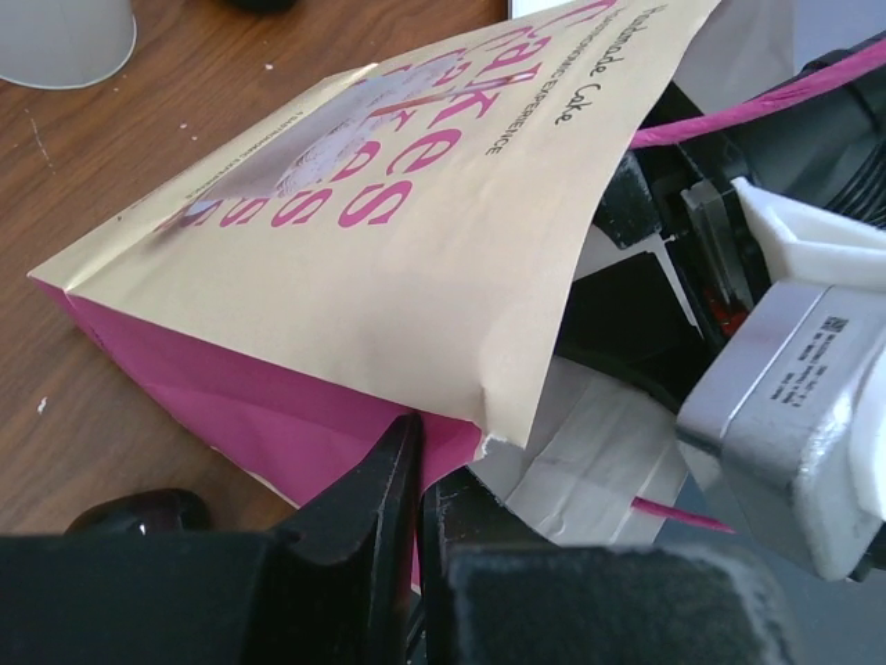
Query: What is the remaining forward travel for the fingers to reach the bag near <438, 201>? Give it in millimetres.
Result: About 33mm, forward only.
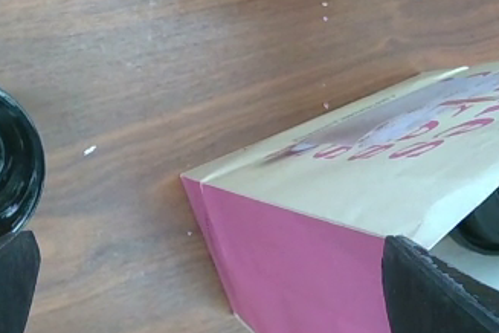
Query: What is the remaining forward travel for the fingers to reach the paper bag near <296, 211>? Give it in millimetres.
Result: About 53mm, forward only.
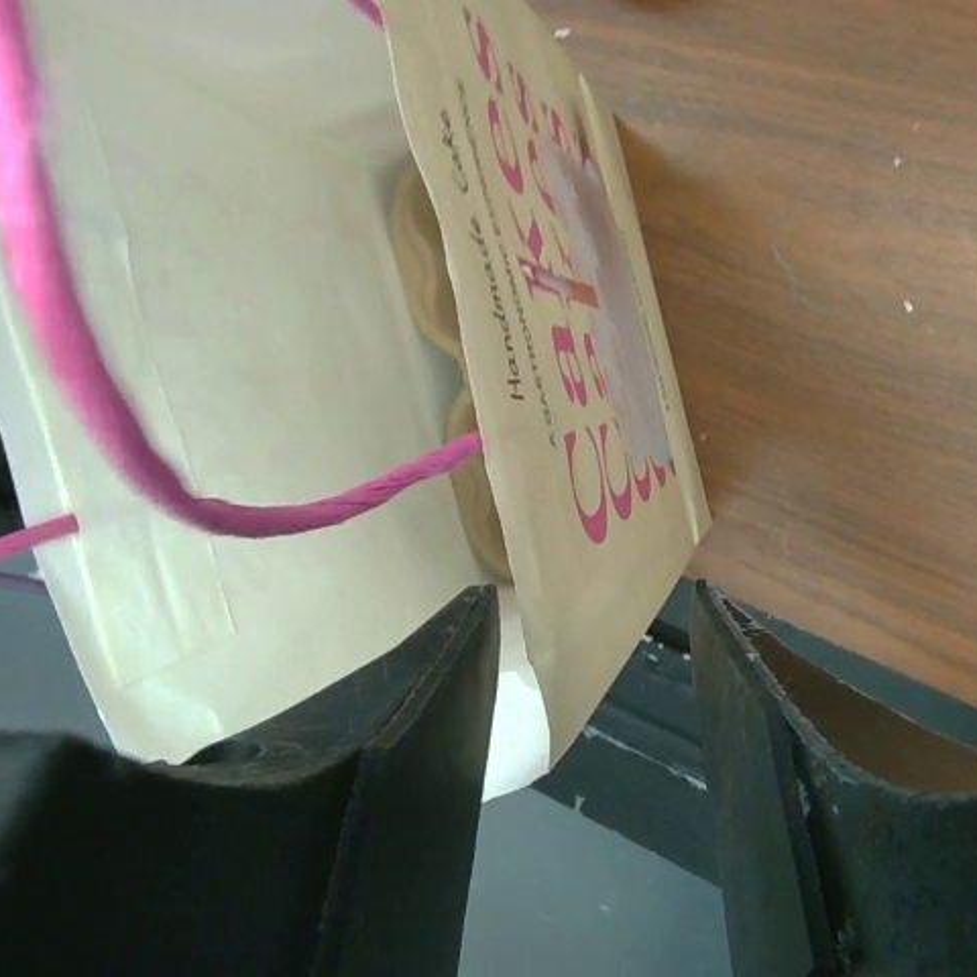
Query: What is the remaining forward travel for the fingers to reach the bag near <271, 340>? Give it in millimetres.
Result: About 120mm, forward only.
